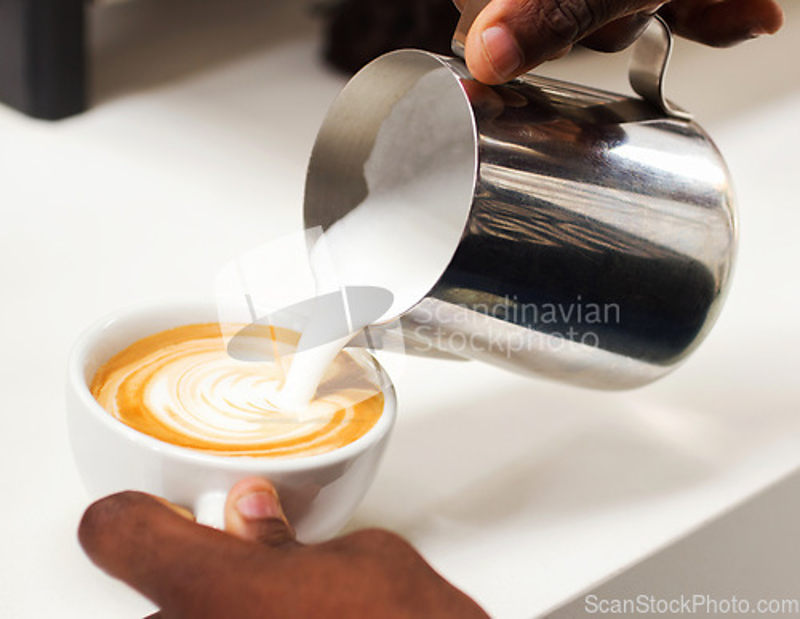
The white ceramic cup @ column 199, row 469 lies at roughly 45cm from the camera.
Depth comparison of pixel column 293, row 323 and pixel column 312, row 466: the farther is pixel column 293, row 323.
From the viewpoint of this photo, the latte art in cup @ column 232, row 394 is 51cm away.
The camera is separated from the stainless steel milk pitcher @ column 528, row 213 by 48cm.
